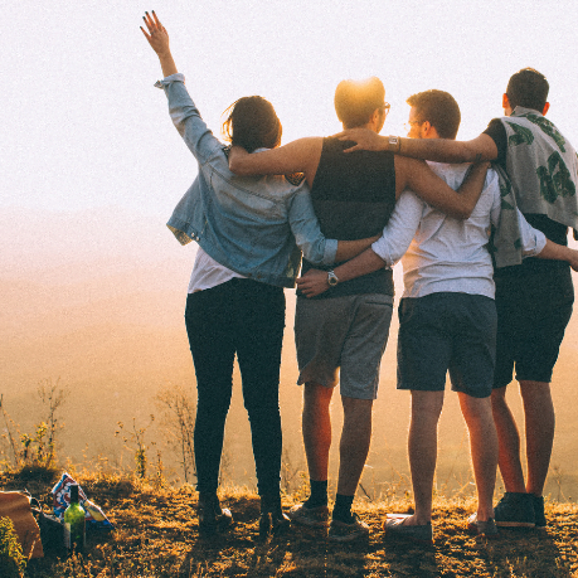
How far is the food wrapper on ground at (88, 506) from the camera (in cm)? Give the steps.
Endpoints: (62, 474), (112, 529)
True size ≈ 37.9 cm
Size in pixels = √((112 - 62)² + (529 - 474)²) = 74 px
Focal length ≈ 630 px
Depth = focal length · true size / size in pixels = 630 · 37.9 / 74 = 322.7 cm
